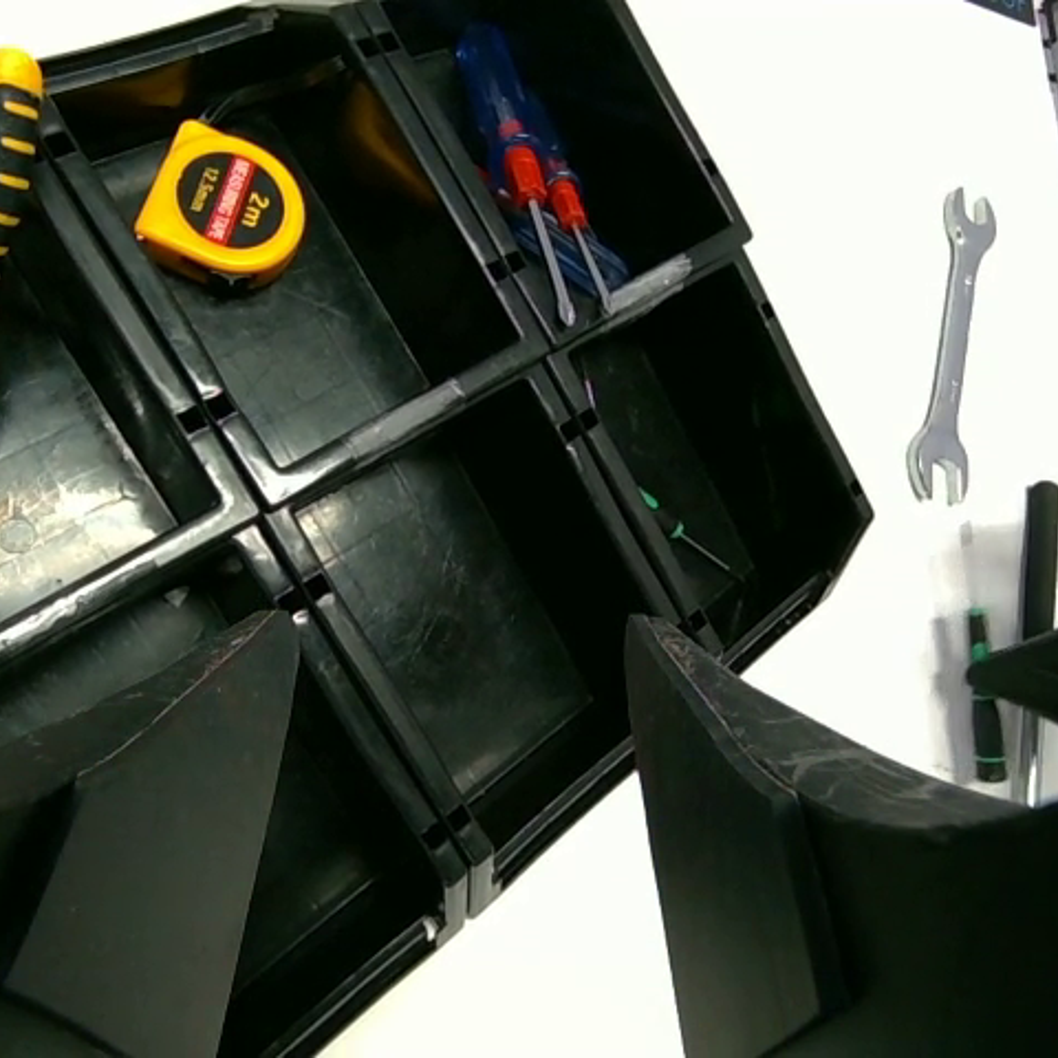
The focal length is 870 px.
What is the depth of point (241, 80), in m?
0.336
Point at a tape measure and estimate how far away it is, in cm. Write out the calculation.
Position in the image: (223, 210)
Edge pixels: (154, 180), (299, 246)
Size in pixels = √((299 - 154)² + (246 - 180)²) = 159 px
Physical size ≈ 5.6 cm
Distance from the camera = focal length · physical size / size in pixels = 870 · 5.6 / 159 = 30.6 cm
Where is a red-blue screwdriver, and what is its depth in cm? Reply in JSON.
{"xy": [483, 54], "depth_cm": 38.4}
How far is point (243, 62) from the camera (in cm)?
32.8
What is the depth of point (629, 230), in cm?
40.1
